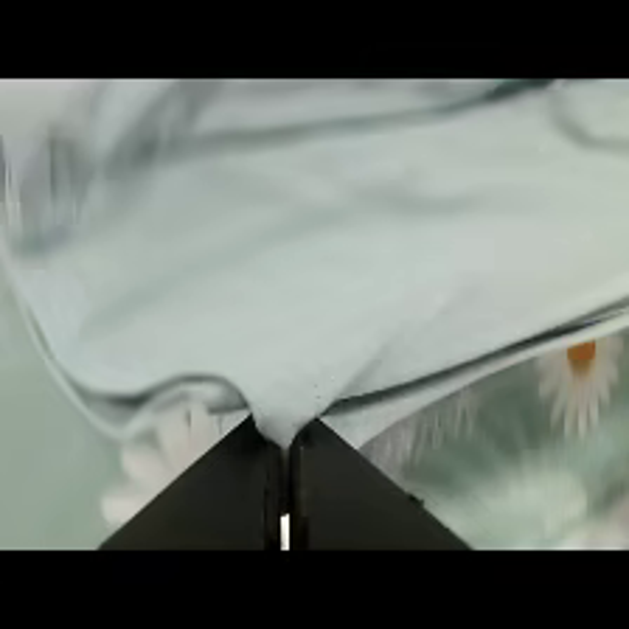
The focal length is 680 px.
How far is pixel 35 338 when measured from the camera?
9.91 inches

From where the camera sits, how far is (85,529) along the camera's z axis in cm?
26.7

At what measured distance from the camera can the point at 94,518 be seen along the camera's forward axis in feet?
0.882

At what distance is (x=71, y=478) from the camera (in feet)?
0.865

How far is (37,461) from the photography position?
0.257 m

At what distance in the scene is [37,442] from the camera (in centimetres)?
25.6

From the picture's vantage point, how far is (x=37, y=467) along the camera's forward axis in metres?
0.257

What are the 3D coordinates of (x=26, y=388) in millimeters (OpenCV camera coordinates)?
(-99, 24, 251)

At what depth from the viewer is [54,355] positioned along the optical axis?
0.256 m

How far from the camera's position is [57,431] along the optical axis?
0.259 metres
